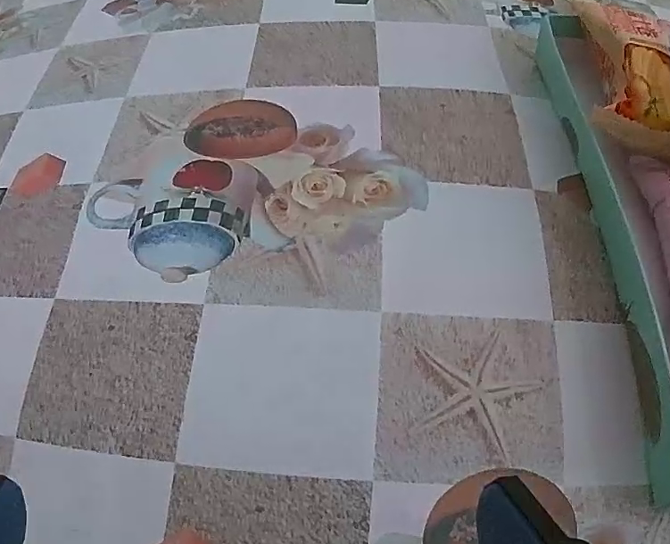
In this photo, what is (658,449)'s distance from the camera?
15.7 cm

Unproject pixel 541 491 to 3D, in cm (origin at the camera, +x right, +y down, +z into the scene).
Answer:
(7.2, 7.1, 16.4)

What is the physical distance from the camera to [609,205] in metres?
0.20

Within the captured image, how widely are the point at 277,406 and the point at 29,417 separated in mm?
97

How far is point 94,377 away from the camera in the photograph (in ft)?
0.62

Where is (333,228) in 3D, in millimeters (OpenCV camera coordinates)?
(-1, -17, 219)

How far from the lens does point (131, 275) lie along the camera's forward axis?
0.21 meters

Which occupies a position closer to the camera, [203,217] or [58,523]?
[58,523]

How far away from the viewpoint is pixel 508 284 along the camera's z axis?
0.671ft

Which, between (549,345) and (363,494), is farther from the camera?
(549,345)

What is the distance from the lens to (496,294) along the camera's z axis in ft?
0.67

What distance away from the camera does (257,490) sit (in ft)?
0.55

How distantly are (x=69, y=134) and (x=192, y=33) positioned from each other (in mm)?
97

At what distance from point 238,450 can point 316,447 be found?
2.6 cm

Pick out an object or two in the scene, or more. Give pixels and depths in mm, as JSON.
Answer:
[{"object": "shallow mint-green tray", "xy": [638, 284], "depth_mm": 175}, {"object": "checkered cloth", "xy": [231, 265], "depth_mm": 212}]

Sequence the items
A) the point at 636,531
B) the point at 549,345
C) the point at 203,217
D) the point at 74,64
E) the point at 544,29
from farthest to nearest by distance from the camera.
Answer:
the point at 74,64 → the point at 544,29 → the point at 203,217 → the point at 549,345 → the point at 636,531

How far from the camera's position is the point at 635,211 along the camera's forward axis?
217 millimetres
